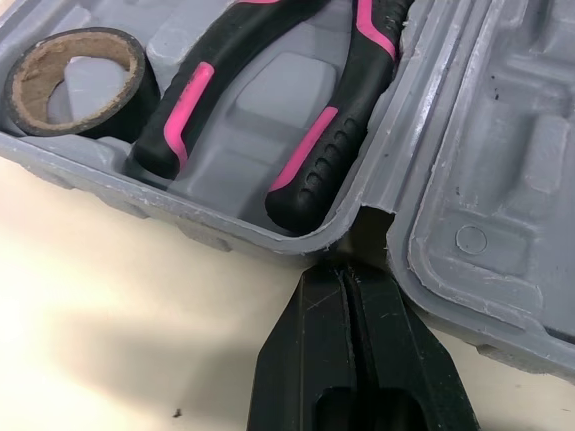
1. How far back from the lens is the black tape roll in inches? Roughly is fine.
about 4 in
2. Does the black tape roll surpass 0.68 in in width?
yes
